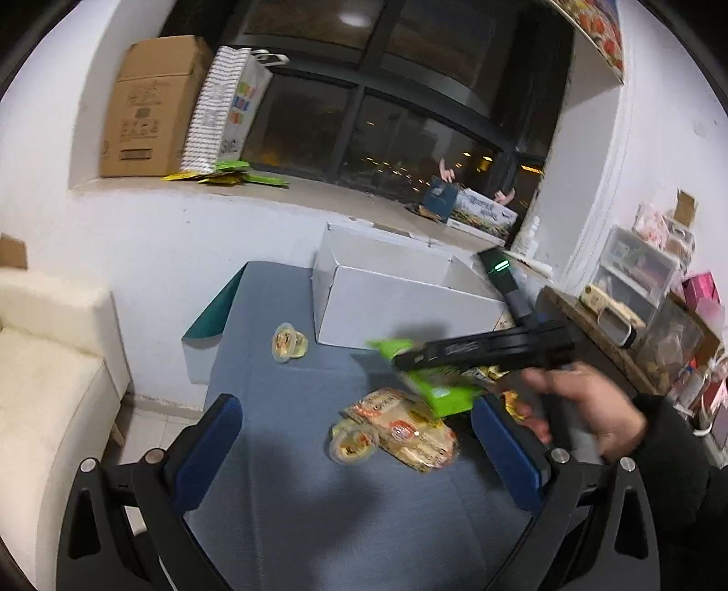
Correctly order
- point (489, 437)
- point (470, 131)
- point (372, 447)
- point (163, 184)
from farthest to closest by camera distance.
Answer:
point (470, 131) > point (163, 184) > point (372, 447) > point (489, 437)

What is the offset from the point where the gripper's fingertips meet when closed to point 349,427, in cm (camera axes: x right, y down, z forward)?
(-0.8, 7.0, 11.4)

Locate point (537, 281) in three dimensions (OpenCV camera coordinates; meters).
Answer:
(0.552, -0.105, 0.735)

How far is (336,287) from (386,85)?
941 mm

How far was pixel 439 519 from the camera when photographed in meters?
0.203

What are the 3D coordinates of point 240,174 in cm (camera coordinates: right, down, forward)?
(-29.3, -34.9, 58.9)

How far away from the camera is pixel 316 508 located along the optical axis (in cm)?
19.0

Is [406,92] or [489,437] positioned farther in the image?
[406,92]

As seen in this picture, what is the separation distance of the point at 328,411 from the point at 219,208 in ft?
1.417

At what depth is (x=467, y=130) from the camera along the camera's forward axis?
91.9 centimetres

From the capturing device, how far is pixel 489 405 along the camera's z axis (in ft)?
0.314

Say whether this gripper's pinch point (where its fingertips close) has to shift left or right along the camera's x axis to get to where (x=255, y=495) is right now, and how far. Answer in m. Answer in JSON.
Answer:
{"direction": "left", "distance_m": 0.084}

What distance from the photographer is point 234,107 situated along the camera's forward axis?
0.588 metres

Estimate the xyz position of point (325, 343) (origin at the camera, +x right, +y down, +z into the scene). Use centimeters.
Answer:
(-4.6, 4.0, 38.2)

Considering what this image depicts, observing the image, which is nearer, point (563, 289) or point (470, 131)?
point (563, 289)

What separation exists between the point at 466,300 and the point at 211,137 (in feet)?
2.430

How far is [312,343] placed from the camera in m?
0.375

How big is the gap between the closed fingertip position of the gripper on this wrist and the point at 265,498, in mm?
149

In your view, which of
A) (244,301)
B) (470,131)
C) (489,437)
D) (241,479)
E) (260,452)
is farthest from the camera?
(470,131)

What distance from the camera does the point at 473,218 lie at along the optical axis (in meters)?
0.909

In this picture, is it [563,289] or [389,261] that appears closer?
[389,261]

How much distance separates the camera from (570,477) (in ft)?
0.170

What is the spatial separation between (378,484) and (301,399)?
12.2cm

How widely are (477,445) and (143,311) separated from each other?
2.431 ft

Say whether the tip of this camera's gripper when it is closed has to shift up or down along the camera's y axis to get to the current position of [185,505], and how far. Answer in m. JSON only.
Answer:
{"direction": "down", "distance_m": 0.021}

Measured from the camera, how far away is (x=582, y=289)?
759 millimetres

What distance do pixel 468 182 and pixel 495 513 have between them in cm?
123.0
